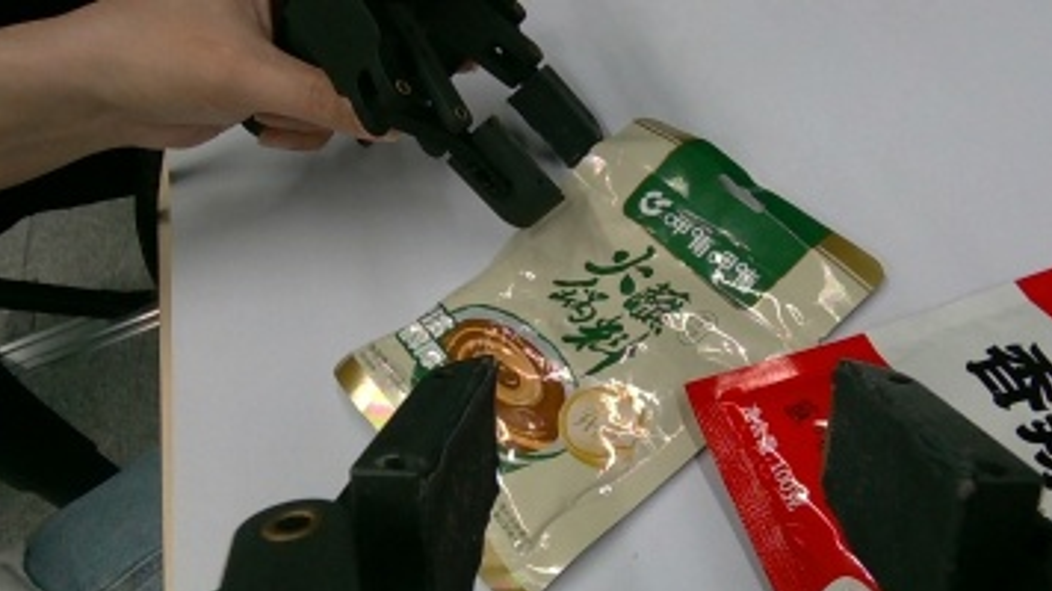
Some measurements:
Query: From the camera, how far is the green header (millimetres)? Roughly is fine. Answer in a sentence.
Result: The distance from the camera to the green header comes out to 256 millimetres.
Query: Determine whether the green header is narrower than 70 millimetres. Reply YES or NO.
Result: YES
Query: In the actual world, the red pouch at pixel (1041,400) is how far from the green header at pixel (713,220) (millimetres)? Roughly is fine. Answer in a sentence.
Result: The straight-line distance between the red pouch and the green header is 128 millimetres.
